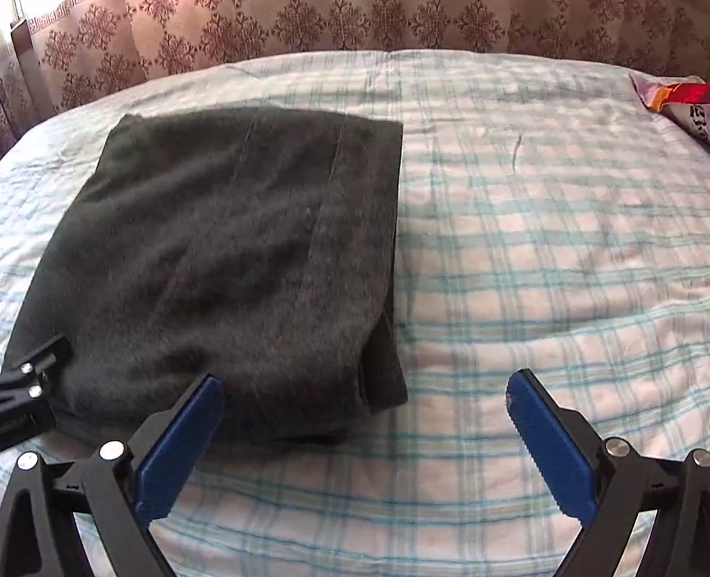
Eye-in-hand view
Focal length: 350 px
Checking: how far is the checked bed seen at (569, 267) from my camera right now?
20.3 cm
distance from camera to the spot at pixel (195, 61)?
66.1 cm
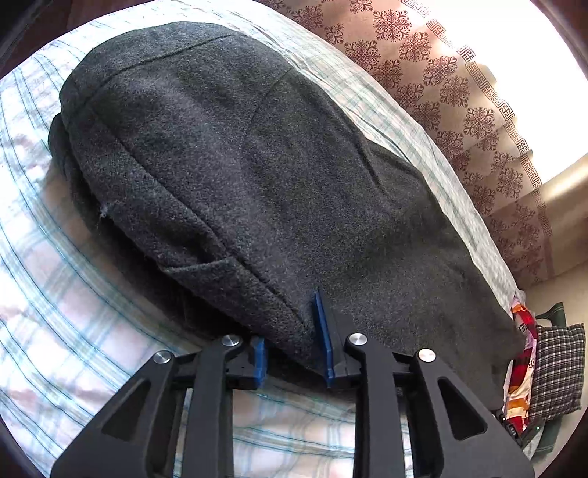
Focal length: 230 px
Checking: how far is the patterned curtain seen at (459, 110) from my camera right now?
50.1 cm
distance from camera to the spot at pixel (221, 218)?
7.8 cm
